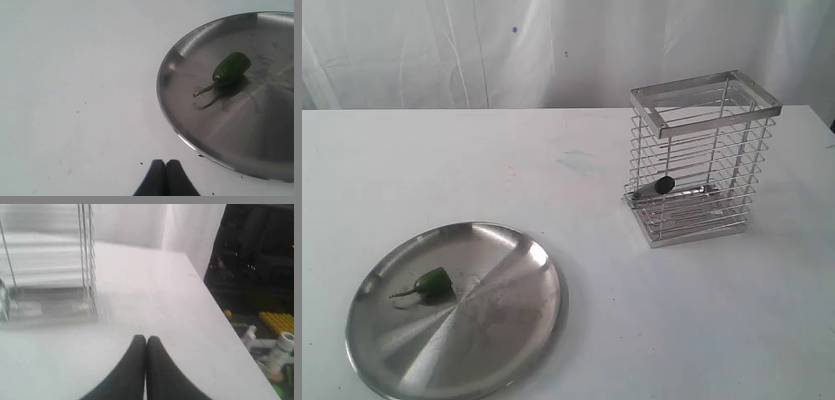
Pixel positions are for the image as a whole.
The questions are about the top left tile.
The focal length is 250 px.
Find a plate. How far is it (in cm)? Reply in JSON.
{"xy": [285, 148], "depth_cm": 23.5}
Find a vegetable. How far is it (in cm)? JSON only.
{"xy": [230, 68], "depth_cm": 28.7}
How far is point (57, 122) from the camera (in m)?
0.299
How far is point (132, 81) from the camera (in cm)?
33.1
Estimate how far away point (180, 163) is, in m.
0.240
